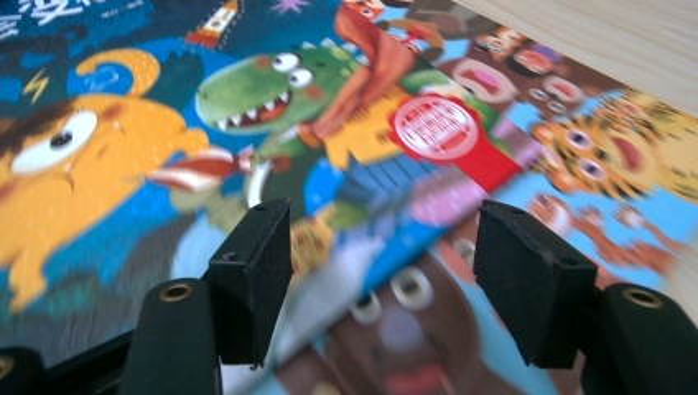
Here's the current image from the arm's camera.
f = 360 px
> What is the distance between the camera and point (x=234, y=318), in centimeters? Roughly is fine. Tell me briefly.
The distance between the lens and point (x=234, y=318) is 7 cm.
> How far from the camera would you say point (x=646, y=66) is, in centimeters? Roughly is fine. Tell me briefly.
Point (x=646, y=66) appears at a camera distance of 21 cm.
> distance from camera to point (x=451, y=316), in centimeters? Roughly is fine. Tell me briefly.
The range from the camera to point (x=451, y=316) is 11 cm.
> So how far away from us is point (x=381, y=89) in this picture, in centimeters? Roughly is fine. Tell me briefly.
From where the picture was taken, point (x=381, y=89) is about 16 cm away.
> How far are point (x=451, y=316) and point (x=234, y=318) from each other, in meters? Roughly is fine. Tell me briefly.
The distance from point (x=451, y=316) to point (x=234, y=318) is 0.07 m.
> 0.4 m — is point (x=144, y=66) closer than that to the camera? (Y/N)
Y.
